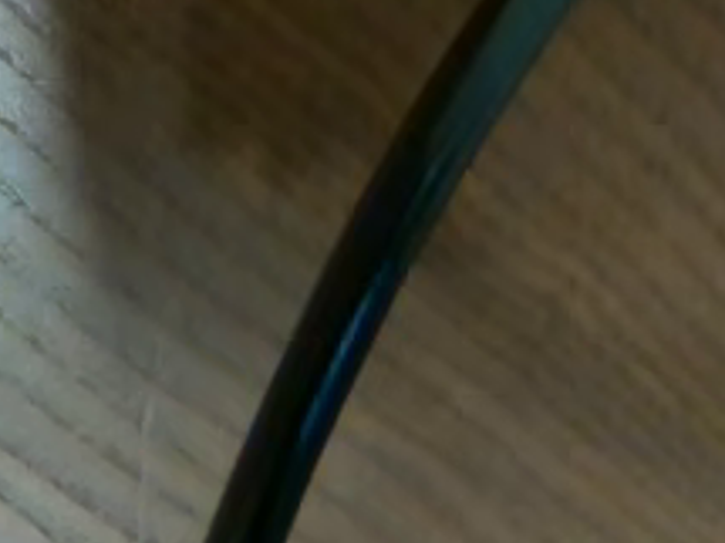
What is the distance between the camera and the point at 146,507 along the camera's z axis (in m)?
0.142

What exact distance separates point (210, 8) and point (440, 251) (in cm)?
4.0

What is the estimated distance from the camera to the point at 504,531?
155 millimetres

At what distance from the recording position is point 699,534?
0.161 m

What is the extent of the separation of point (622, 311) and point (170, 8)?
2.64 inches

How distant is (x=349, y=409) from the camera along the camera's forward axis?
14.2cm

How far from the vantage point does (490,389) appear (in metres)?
0.145

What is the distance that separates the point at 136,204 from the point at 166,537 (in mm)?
48

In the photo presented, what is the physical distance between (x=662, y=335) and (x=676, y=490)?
25mm

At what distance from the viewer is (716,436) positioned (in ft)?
0.507

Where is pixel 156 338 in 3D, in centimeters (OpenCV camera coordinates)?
(-2.5, 0.8, 13.2)

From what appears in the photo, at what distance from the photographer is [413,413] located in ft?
0.472

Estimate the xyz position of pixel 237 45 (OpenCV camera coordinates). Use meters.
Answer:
(-0.014, -0.025, 0.119)

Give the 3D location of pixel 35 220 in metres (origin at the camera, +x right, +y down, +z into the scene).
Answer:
(-0.038, -0.006, 0.123)

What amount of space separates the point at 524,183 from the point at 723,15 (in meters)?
0.027

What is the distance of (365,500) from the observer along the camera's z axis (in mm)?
148

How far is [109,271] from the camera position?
5.01 inches
